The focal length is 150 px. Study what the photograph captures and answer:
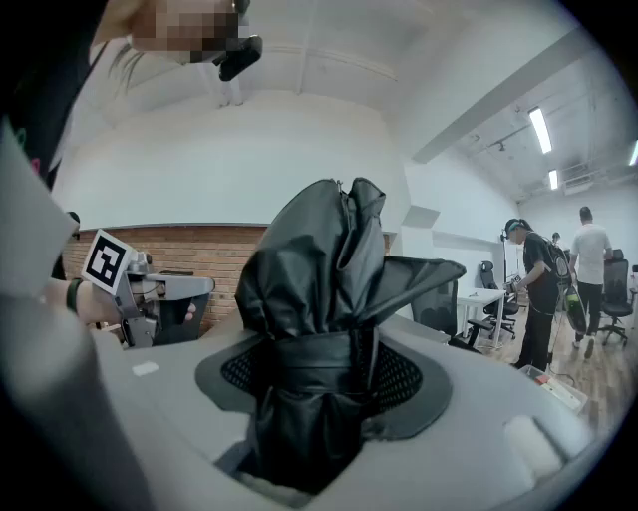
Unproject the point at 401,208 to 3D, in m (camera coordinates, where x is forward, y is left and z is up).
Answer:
(1.217, -0.707, 0.399)

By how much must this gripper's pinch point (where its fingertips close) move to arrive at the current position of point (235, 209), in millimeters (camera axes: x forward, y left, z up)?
(911, 643, 383)

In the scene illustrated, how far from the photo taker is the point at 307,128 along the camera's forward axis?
1199 mm

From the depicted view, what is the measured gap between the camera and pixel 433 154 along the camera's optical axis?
105.3cm

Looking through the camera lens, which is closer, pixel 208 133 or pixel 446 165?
pixel 208 133

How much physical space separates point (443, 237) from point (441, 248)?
133mm

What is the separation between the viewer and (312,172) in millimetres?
1163

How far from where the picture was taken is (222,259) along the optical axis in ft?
3.564

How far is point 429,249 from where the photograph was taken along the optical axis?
1262mm

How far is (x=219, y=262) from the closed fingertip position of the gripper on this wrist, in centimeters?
127.2

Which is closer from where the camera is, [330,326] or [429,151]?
[330,326]

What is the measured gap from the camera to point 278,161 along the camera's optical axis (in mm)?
1115

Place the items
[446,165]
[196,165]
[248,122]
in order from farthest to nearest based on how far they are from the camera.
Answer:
[446,165] → [248,122] → [196,165]

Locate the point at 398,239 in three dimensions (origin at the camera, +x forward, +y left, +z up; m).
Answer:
(1.275, -0.695, 0.125)

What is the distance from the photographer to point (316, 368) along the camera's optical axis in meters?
0.076

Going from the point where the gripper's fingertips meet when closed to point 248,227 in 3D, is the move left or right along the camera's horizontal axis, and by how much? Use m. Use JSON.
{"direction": "left", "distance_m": 0.597}

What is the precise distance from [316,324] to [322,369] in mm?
29

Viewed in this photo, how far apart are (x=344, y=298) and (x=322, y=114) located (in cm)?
189.8

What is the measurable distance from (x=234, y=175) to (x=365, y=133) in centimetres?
137.5

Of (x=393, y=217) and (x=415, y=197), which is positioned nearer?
(x=415, y=197)

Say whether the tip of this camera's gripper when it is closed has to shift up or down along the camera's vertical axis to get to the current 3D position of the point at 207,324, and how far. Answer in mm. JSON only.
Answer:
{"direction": "down", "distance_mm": 543}

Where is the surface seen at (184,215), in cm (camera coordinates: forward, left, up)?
(92.5, 108.5, 29.9)

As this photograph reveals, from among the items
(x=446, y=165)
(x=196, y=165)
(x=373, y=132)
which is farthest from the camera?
(x=446, y=165)

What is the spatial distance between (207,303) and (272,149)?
4.630 feet

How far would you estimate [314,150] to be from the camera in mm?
1187

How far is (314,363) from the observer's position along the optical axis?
0.076m

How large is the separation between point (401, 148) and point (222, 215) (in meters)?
1.767
